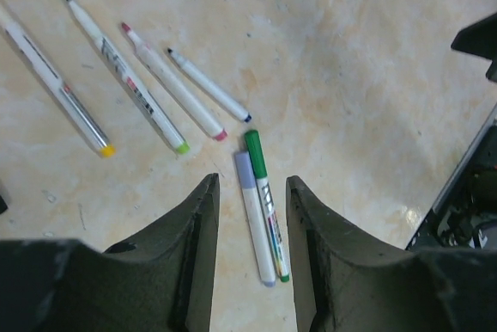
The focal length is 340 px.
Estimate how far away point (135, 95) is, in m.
0.247
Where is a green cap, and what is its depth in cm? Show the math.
Location: (252, 136)
Opposite edges: (250, 131), (261, 177)
Apparent span = √((261 − 250)² + (177 − 131)²) = 47 px
True span ≈ 4.0 cm
Distance from the camera = focal length × true span / apparent span = 340 × 4.0 / 47 = 28.9 cm
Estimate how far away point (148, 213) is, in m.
0.253
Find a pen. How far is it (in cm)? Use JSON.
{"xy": [148, 104], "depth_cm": 24.2}
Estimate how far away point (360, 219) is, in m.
0.360
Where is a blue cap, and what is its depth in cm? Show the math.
Location: (246, 179)
Opposite edges: (240, 152), (249, 189)
Apparent span = √((249 − 240)² + (189 − 152)²) = 38 px
True span ≈ 3.2 cm
Distance from the camera = focal length × true span / apparent span = 340 × 3.2 / 38 = 28.6 cm
